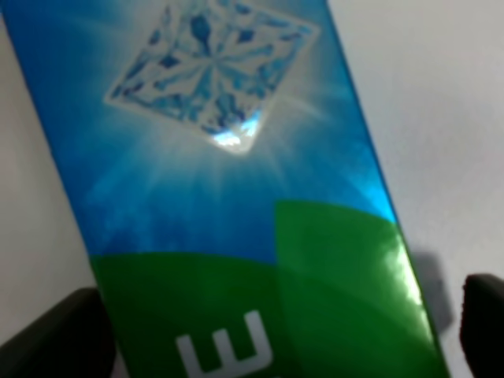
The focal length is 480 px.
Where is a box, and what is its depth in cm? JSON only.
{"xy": [227, 197], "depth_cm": 8.4}
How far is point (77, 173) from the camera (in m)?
0.083
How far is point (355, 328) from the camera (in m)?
0.084
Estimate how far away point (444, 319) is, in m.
0.105
